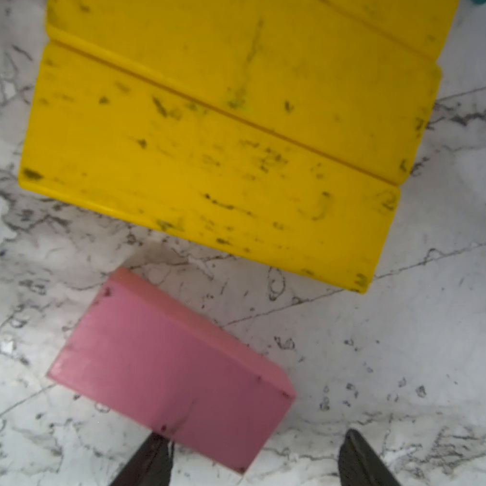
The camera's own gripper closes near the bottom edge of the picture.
<question>To center the end pink rectangular block located at x=145, y=356 on the gripper's axis, what sideways and vertical motion is required in cm?</question>
<answer>Left: 2.9 cm, up: 3.3 cm.</answer>
